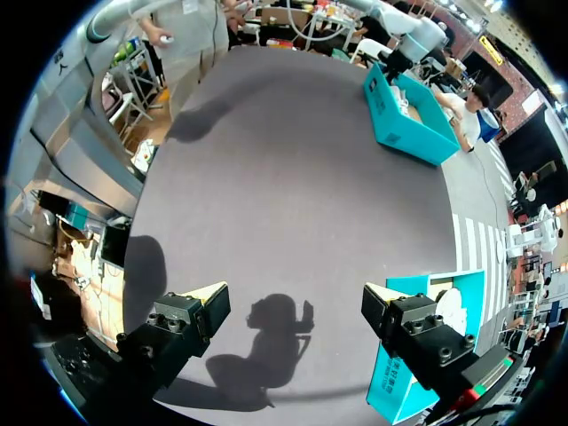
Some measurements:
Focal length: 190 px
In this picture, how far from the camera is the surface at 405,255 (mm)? 428 millimeters
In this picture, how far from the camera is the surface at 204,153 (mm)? 416 millimeters
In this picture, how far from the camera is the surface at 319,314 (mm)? 356 millimeters
